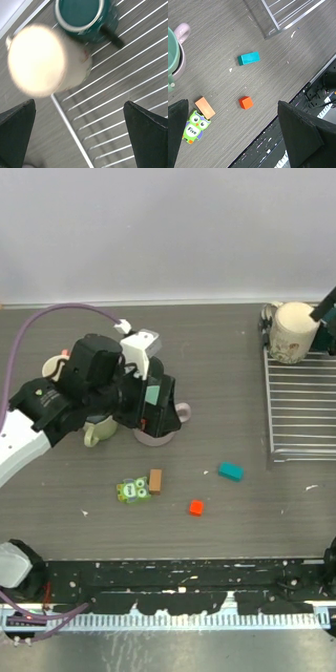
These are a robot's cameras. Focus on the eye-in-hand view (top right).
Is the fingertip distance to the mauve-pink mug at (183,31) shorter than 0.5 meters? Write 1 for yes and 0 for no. 1
